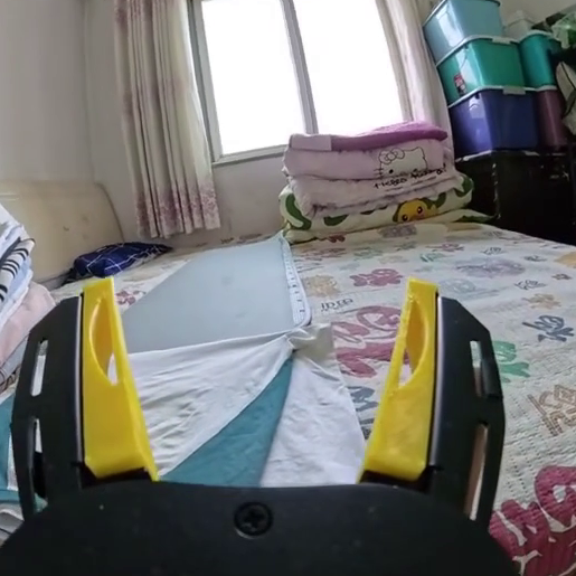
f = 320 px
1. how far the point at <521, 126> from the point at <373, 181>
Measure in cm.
~119.4 centimeters
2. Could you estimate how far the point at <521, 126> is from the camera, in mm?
~1619 millimeters
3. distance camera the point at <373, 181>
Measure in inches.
~65.4 inches
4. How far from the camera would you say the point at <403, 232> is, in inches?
~64.7 inches
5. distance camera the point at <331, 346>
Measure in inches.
~23.3 inches
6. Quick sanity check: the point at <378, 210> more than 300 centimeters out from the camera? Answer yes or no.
no
